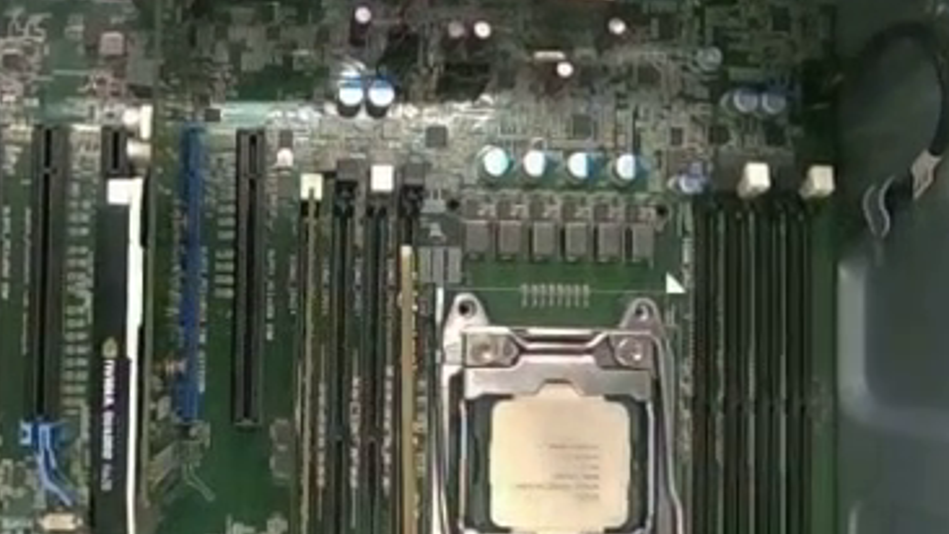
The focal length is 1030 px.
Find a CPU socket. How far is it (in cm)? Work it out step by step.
Pixel: (553, 488)
Endpoints: (431, 461), (672, 461)
Size in pixels = 672 - 431 = 241 px
Physical size ≈ 7.6 cm
Distance = focal length · physical size / size in pixels = 1030 · 7.6 / 241 = 32.5 cm
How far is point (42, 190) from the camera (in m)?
0.31
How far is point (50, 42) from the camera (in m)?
0.32
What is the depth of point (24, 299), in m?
0.31
